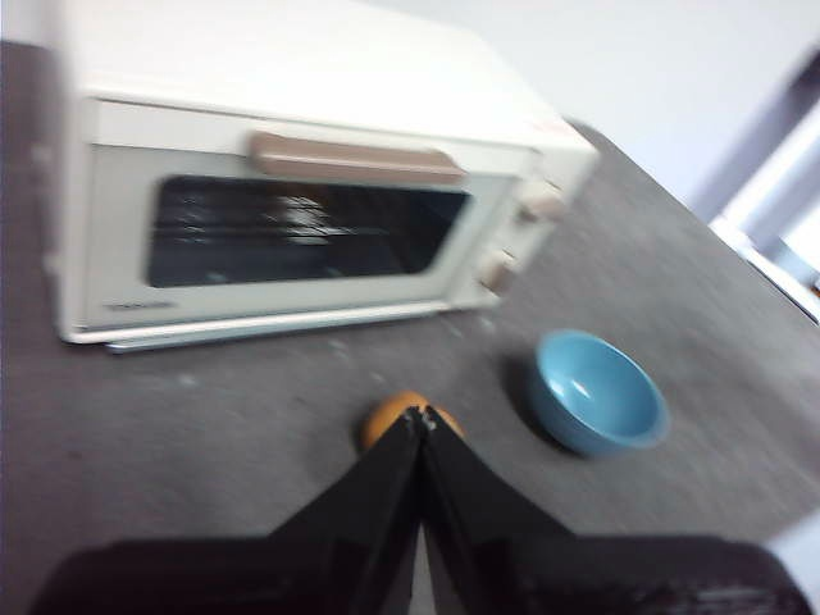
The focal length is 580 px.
Query: To line the hand up with the cream TOSHIBA oven at column 279, row 165, how far left or right, and how far up or down? Answer in a sentence.
Result: The gripper is lined up with the cream TOSHIBA oven at column 279, row 165 once it moves 0.075 m left and 0.033 m up.
Query: How far is it, along the gripper's heading, from the fingertips to the cream TOSHIBA oven at column 279, row 165? Answer in a sentence.
Result: Looking down the gripper's axis, the fingertips are behind the cream TOSHIBA oven at column 279, row 165 by 0.212 m.
